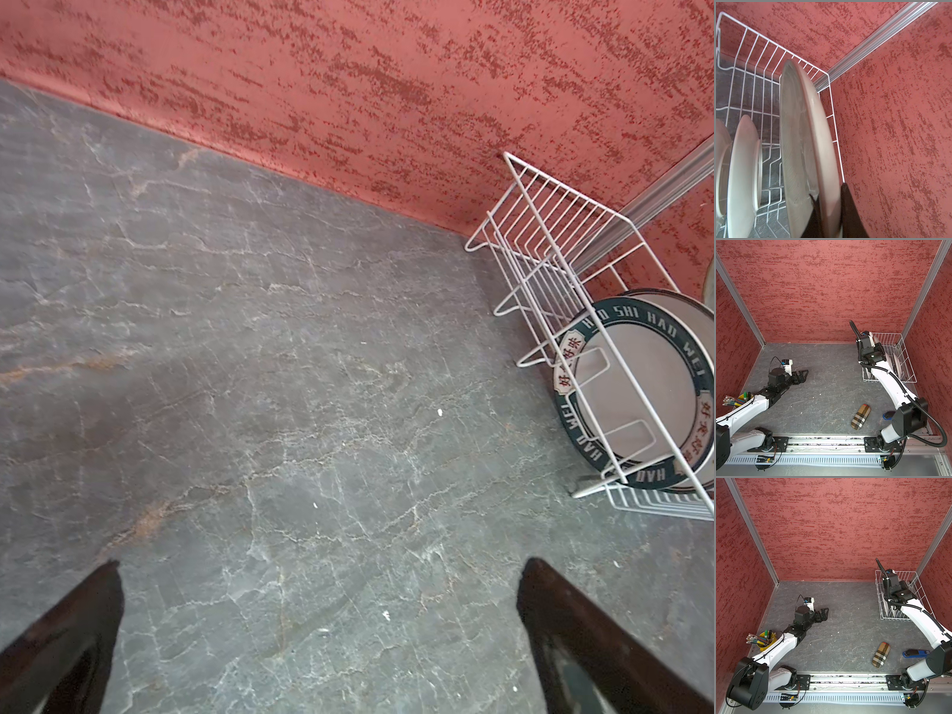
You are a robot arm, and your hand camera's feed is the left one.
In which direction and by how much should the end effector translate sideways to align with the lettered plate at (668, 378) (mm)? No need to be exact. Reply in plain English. Roughly 324 millimetres to the right.
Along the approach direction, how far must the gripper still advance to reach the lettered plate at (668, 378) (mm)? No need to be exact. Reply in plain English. 255 millimetres along the approach axis.
